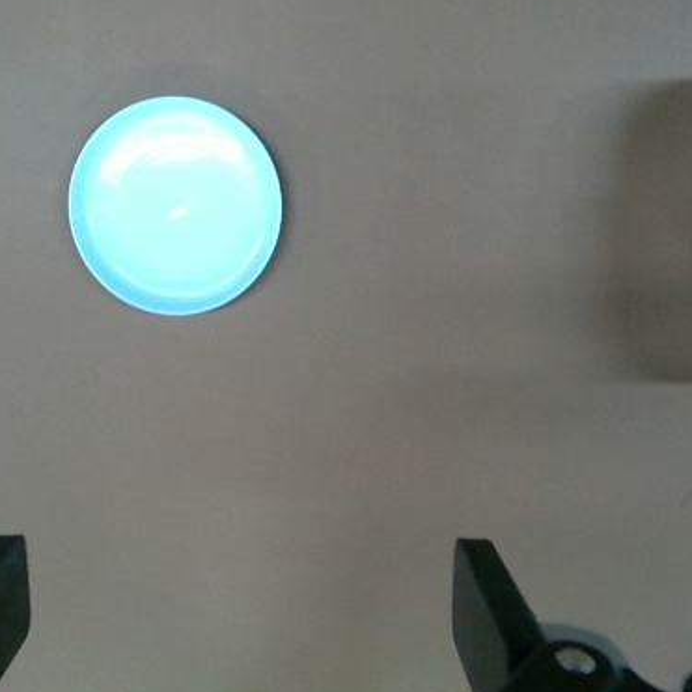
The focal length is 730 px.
If the light blue plate at x=174, y=191 were pushed directly away from the centre of the photo, which way would it move in the image, right or left?
Answer: left
To slide the light blue plate at x=174, y=191 away from the centre of the photo, which side of it should I push, right or left?
Answer: right
